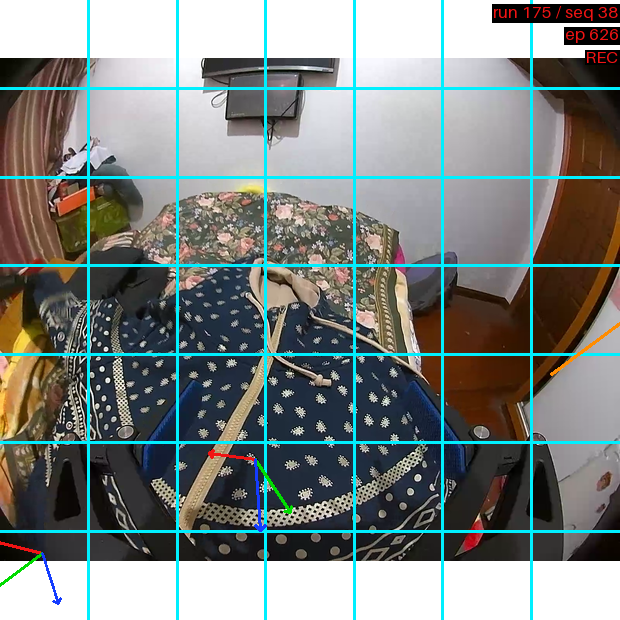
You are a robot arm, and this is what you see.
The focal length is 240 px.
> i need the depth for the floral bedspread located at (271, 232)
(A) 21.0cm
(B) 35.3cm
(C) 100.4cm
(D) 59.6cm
D
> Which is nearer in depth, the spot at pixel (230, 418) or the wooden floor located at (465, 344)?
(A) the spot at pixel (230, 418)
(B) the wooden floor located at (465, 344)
A
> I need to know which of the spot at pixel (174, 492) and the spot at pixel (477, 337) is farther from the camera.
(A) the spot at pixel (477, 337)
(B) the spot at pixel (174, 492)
A
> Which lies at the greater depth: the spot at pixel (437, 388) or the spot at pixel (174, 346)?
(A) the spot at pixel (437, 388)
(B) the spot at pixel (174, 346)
A
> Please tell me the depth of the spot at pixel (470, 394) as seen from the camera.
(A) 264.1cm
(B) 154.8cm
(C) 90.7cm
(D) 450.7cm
C
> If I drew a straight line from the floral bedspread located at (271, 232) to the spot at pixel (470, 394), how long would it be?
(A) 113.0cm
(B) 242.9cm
A
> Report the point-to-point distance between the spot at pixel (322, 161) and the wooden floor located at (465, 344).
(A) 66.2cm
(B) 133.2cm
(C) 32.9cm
B
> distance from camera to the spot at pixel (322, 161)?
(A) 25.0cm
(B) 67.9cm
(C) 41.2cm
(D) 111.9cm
D
